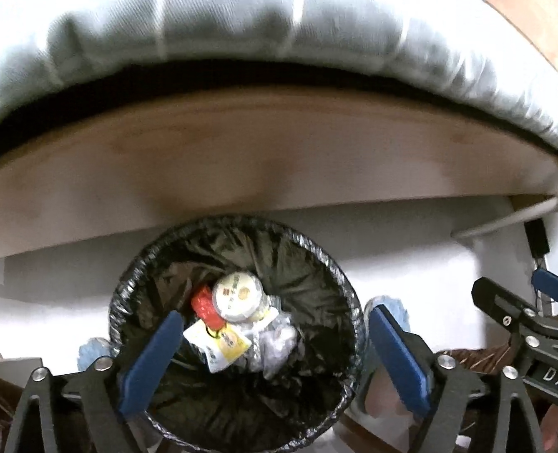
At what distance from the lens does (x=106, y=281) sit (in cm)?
45.2

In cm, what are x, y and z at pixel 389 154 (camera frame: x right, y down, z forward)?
(9.9, -6.6, 21.1)

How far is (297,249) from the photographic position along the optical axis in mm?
288

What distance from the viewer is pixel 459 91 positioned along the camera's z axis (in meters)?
0.115

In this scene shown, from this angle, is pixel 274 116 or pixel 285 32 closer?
pixel 285 32

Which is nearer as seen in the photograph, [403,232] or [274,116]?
[274,116]

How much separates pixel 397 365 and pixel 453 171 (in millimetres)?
278

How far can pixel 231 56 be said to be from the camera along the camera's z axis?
0.091 meters

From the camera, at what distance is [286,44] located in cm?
8.4

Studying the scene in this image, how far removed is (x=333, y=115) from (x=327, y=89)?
20 millimetres

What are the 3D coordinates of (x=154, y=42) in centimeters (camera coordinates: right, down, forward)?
(-4.5, -6.9, 6.8)

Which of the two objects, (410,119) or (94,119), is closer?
(94,119)

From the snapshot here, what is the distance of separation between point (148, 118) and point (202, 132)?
36mm

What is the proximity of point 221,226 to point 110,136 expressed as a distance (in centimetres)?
16.3

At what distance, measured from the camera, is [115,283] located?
1.488 feet

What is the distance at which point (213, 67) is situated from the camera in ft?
0.391

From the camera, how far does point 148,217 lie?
9.44 inches

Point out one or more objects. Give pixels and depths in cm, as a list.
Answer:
- red wrapper [204,305]: 40.8 cm
- yellow-white packet [221,346]: 40.9 cm
- round white lidded cup [237,296]: 40.0 cm
- black liner [310,425]: 21.7 cm
